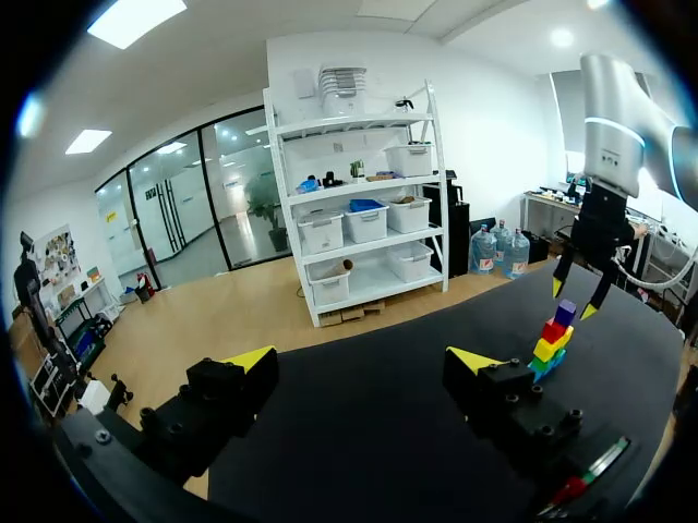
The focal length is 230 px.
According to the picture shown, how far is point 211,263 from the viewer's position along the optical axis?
2.908 metres

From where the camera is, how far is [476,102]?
1795 millimetres

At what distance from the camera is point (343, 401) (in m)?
0.348

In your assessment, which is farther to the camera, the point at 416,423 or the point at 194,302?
the point at 194,302

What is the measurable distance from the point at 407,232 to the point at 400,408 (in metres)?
1.447

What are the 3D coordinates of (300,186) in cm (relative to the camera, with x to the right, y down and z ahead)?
(-37.8, -51.1, 138.1)

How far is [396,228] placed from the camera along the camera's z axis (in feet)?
5.573

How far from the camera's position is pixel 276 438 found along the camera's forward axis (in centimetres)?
27.7

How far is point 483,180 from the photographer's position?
6.977 ft

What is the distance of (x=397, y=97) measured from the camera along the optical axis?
152.9 centimetres

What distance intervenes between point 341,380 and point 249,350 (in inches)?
57.01

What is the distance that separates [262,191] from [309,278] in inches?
71.17

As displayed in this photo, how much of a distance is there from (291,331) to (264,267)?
1.561 meters

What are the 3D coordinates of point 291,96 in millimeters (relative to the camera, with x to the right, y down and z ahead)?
(-544, -1368, 1417)

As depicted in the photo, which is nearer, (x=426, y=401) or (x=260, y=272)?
(x=426, y=401)

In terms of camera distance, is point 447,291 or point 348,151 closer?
point 348,151

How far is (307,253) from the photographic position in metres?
1.581
